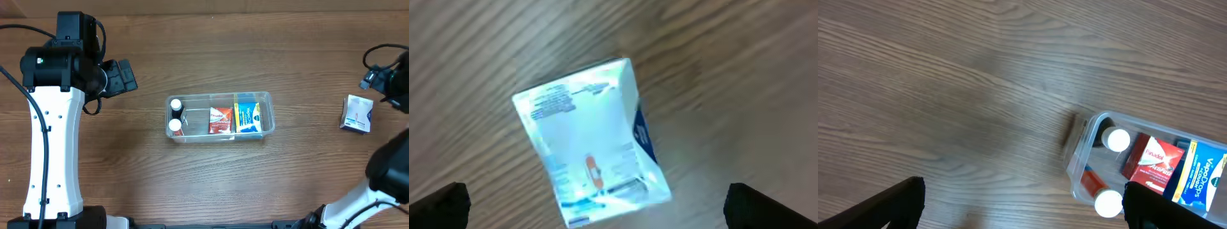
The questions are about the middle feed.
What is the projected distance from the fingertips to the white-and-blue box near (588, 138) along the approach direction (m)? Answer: approx. 0.079 meters
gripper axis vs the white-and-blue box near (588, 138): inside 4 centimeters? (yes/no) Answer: yes
